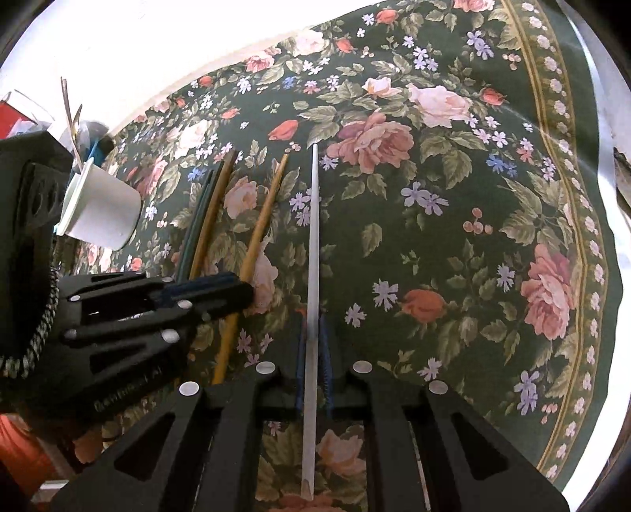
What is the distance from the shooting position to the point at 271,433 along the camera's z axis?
0.408ft

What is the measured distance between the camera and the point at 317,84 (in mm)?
194

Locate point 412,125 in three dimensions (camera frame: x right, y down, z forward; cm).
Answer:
(7.7, -10.0, 14.8)

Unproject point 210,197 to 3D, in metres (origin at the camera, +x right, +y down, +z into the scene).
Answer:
(-0.084, -0.054, 0.192)

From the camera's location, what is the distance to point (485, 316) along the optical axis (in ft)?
0.338

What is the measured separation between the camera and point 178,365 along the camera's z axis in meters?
0.077

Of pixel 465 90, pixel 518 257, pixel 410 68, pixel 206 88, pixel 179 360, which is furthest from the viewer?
pixel 206 88

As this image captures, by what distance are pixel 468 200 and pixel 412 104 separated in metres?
0.096

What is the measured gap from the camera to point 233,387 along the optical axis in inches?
2.76

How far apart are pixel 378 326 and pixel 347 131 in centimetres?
14.0

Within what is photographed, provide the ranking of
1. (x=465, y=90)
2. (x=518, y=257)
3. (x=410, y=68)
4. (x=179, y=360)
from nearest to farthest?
(x=179, y=360) < (x=518, y=257) < (x=465, y=90) < (x=410, y=68)

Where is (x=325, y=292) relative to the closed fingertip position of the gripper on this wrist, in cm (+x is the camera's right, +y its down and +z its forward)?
(0.9, -1.9, 0.2)

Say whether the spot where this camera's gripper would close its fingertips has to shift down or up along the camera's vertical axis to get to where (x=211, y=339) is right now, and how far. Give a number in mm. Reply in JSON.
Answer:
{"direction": "down", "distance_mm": 20}

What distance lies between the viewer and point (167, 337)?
0.081 metres

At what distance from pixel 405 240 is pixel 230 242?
0.395 feet

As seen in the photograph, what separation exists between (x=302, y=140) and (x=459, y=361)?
185 mm

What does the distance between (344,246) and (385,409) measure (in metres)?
0.092

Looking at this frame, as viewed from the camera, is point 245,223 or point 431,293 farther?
point 245,223

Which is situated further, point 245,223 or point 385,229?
point 245,223

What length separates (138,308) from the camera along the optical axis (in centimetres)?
11.8

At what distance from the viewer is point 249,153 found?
7.58 inches

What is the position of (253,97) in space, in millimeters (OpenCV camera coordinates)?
(-60, -179, 219)

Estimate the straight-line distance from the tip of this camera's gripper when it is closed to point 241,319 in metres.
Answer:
0.051

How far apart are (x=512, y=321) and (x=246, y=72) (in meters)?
0.363

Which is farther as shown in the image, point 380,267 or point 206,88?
point 206,88

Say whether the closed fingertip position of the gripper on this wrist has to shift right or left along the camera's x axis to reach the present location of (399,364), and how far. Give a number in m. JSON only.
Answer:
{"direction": "right", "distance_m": 0.046}

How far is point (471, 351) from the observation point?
3.97 inches
